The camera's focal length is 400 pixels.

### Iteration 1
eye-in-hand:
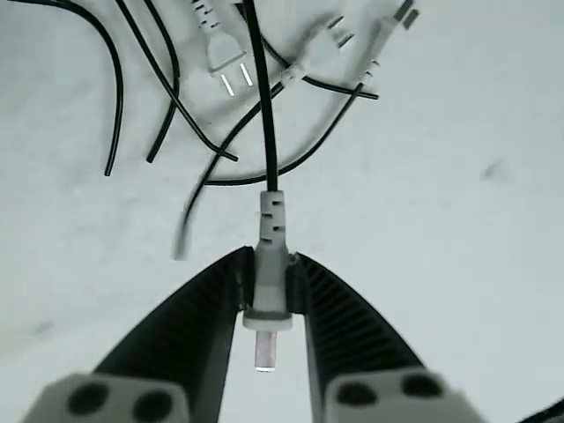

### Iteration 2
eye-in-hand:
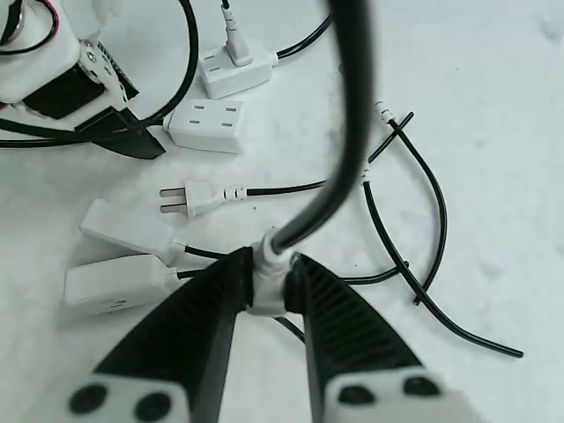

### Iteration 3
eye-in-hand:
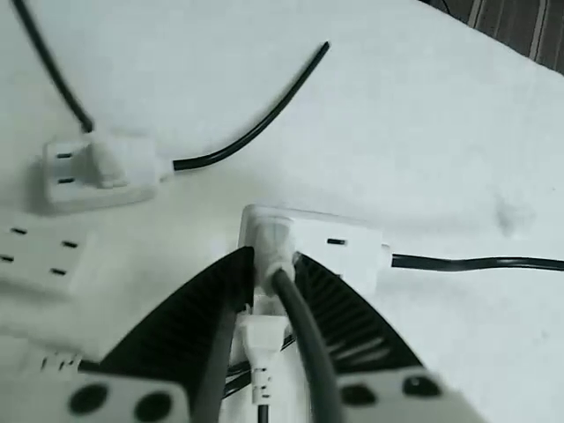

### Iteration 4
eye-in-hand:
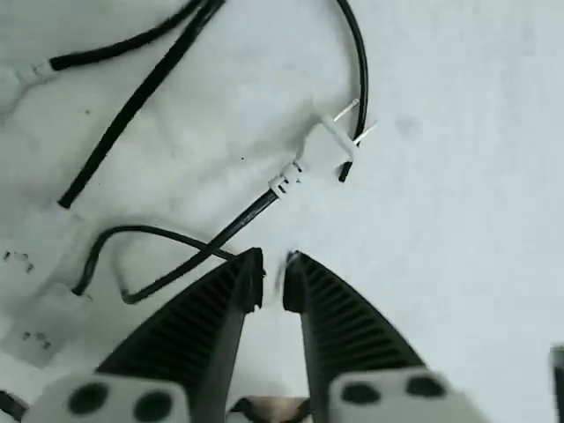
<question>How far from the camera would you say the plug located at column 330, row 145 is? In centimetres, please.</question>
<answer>17.8 centimetres</answer>
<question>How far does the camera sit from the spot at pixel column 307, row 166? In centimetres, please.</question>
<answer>18.3 centimetres</answer>
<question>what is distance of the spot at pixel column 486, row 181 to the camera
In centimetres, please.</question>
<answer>18.7 centimetres</answer>
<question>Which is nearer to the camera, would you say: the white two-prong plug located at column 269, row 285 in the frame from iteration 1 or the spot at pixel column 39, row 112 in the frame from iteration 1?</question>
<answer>the white two-prong plug located at column 269, row 285 in the frame from iteration 1</answer>
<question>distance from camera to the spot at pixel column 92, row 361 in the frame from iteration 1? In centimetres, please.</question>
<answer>27.8 centimetres</answer>
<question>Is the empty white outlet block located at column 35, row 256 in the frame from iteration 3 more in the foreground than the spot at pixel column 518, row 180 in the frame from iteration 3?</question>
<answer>yes</answer>
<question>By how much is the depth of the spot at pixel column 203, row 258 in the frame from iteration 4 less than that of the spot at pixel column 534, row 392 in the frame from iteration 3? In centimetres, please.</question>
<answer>3.8 centimetres</answer>
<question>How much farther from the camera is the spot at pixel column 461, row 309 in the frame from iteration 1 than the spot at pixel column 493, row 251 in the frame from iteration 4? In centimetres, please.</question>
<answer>17.9 centimetres</answer>
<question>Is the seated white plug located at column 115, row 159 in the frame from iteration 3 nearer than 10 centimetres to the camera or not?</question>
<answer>no</answer>
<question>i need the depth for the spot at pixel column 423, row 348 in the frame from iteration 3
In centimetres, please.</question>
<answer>22.4 centimetres</answer>
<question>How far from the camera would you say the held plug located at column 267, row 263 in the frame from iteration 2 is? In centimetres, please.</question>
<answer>12.7 centimetres</answer>
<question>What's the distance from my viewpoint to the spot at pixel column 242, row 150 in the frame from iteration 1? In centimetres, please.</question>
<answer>25.5 centimetres</answer>
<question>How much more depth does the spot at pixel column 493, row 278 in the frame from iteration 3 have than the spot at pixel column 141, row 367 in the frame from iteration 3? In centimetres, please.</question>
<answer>16.5 centimetres</answer>
